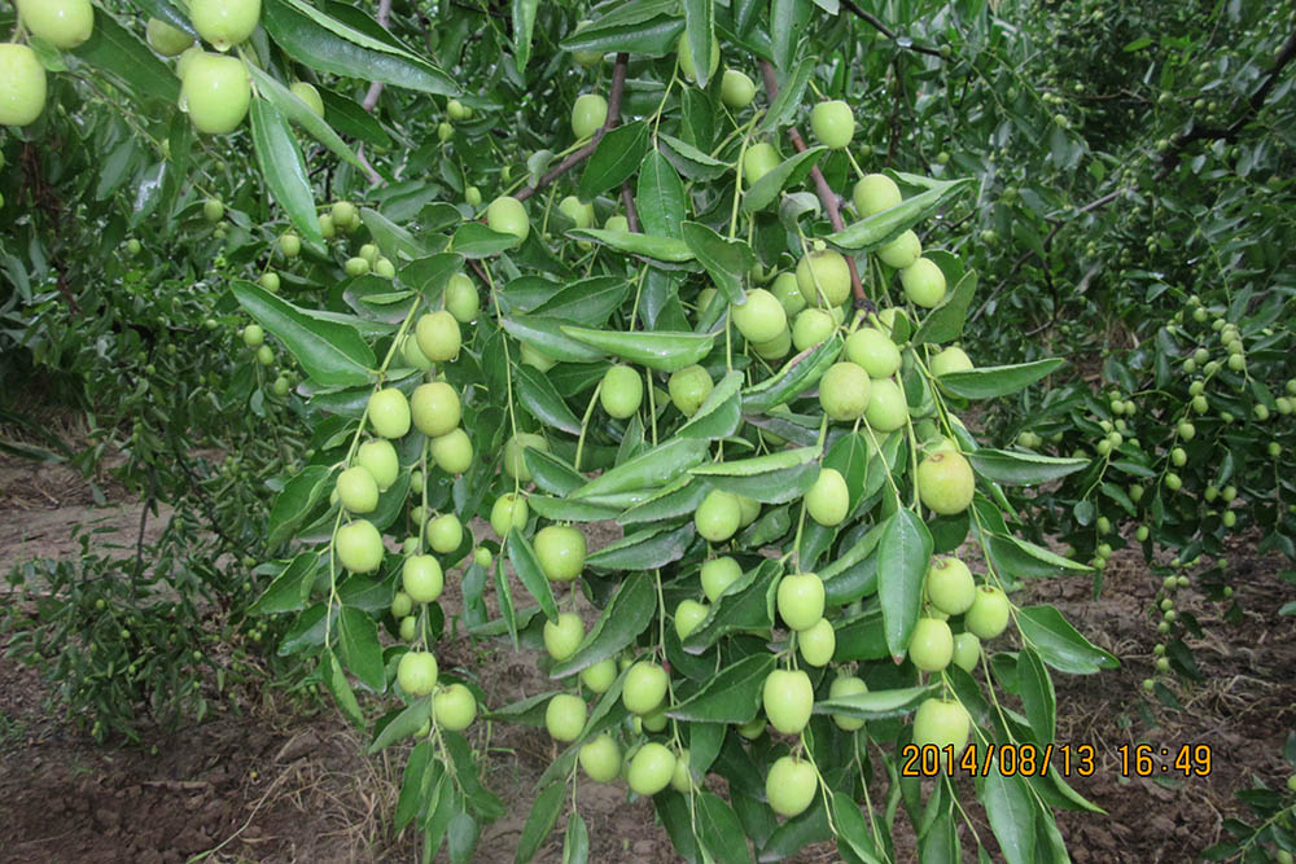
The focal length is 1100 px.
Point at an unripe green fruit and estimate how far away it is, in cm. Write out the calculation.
Pixel: (215, 93)
Opposite edges: (215, 134), (217, 55)
Span in pixels = sqrt((217 - 215)^2 + (134 - 55)^2) = 79 px
Physical span ≈ 2.5 cm
Distance from the camera = focal length * physical span / span in pixels = 1100 * 2.5 / 79 = 34.8 cm
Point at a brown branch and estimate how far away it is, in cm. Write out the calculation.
Pixel: (818, 187)
Opposite edges: (763, 60), (870, 311)
Span in pixels = sqrt((870 - 763)^2 + (311 - 60)^2) = 273 px
Physical span ≈ 11.7 cm
Distance from the camera = focal length * physical span / span in pixels = 1100 * 11.7 / 273 = 47.1 cm
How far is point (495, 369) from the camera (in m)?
0.522
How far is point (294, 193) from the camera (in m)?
0.343
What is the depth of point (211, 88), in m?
0.342
